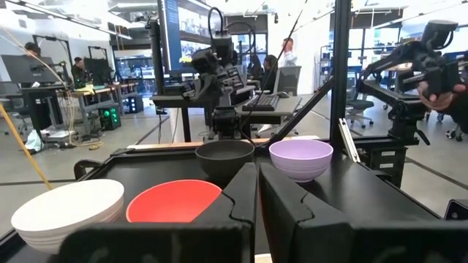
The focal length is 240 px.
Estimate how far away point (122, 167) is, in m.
0.71
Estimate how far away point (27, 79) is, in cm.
376.1
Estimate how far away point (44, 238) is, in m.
0.32
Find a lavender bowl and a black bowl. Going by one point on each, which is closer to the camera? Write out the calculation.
Lavender bowl: pixel (296, 161), depth: about 51.4 cm
Black bowl: pixel (232, 149), depth: about 67.4 cm
Comparison: 51.4 < 67.4
Closer to the camera: lavender bowl
